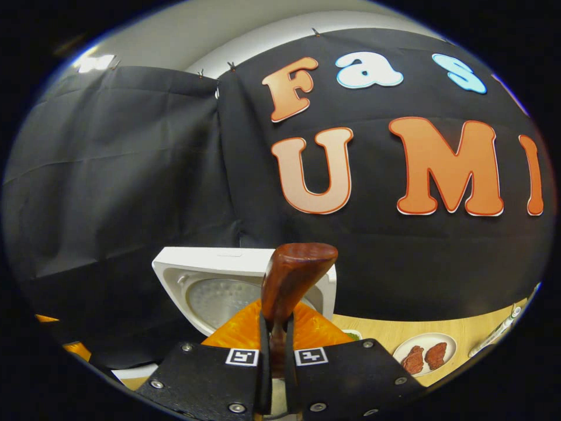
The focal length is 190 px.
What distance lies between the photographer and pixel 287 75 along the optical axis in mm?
575

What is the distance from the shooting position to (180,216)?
0.717 m

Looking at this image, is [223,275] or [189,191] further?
[189,191]

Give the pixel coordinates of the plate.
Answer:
[425,354]

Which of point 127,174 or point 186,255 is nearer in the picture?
point 186,255

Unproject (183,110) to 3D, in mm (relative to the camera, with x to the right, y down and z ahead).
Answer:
(-482, -579, 726)

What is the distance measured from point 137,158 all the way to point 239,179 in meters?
0.481

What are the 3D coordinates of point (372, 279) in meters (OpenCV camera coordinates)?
(0.304, 0.253, 0.524)

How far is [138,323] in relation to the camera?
495 millimetres

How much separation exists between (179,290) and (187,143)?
79.0 cm

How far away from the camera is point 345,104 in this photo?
1.584ft

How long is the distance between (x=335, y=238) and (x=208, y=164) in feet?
2.261

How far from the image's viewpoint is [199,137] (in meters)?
0.803

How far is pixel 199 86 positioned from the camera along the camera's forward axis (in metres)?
0.773

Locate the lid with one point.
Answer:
[214,286]

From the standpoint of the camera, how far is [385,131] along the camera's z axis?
43.3 cm

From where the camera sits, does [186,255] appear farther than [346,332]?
No

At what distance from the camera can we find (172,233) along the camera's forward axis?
0.680 meters

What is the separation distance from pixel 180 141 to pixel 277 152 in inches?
18.37
